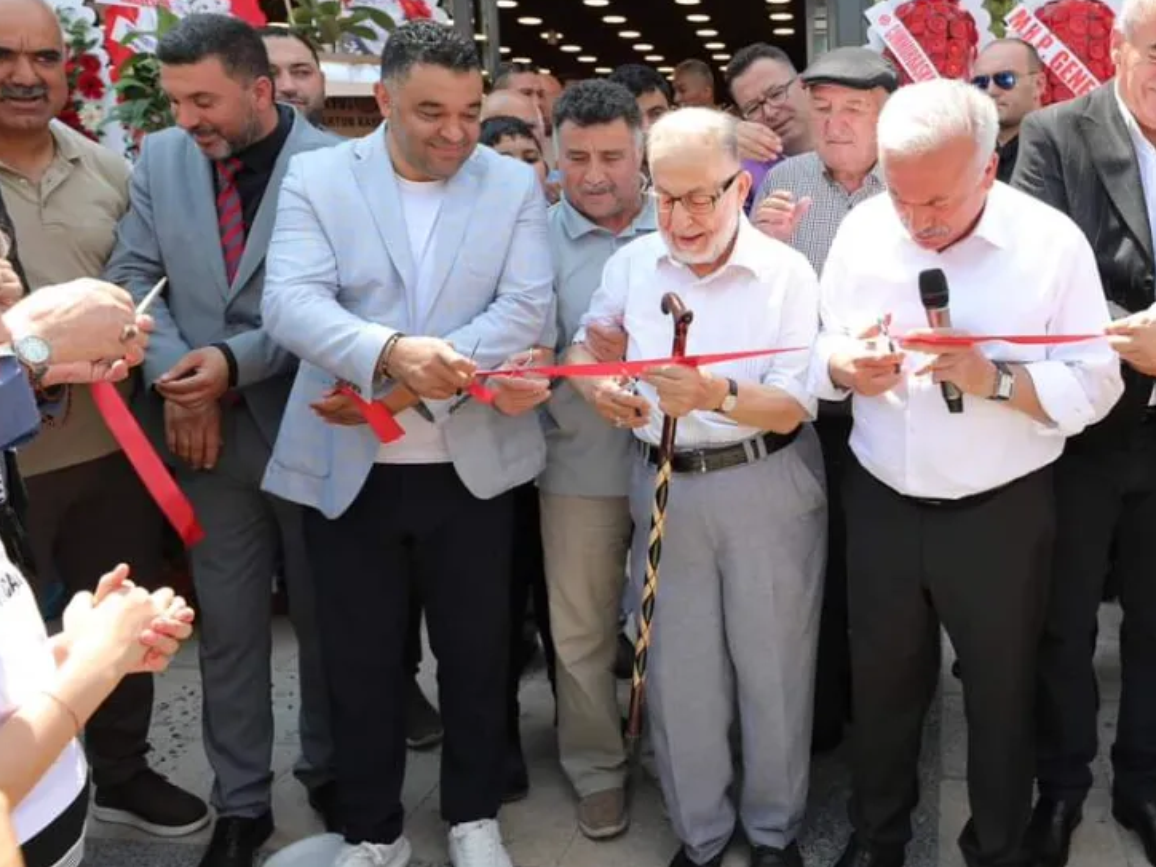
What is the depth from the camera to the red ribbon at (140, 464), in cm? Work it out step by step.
Edges: (96, 383), (197, 543)
Actual span across the line of sight ≈ 40.2 cm
Span in the image = √((197 − 96)² + (543 − 383)²) = 189 px
Focal length ≈ 1200 px
Distance from the camera = focal length × actual span / span in the image = 1200 × 40.2 / 189 = 255.2 cm
